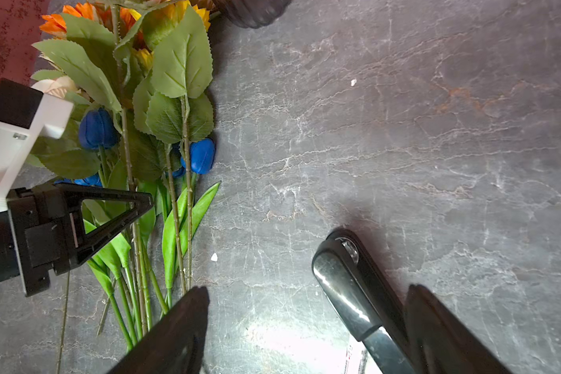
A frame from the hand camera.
With respect to the gripper tips, the lateral displacement of the blue tulip seen at [98, 134] is 22.4 cm left.
Straight-line range from the fingertips to the stem seen at [169, 180]: 27.2 cm.
Along where the gripper points, the separation between its tips and the blue tulip seen at [98, 134] is 20.2 cm.
